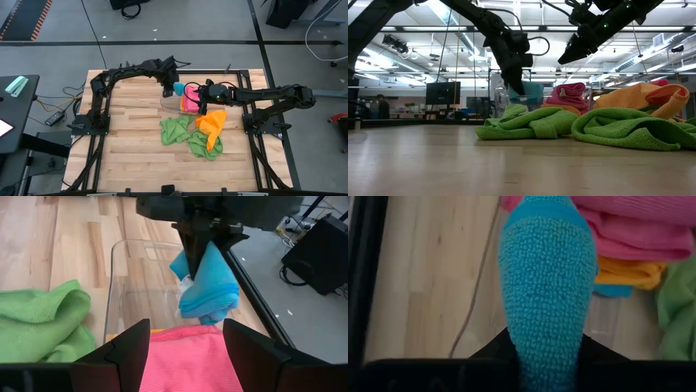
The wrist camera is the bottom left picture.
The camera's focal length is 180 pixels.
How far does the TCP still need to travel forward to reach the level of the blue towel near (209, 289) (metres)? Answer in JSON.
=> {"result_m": 0.080}
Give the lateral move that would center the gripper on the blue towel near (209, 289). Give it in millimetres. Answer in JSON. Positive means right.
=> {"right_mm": 28}
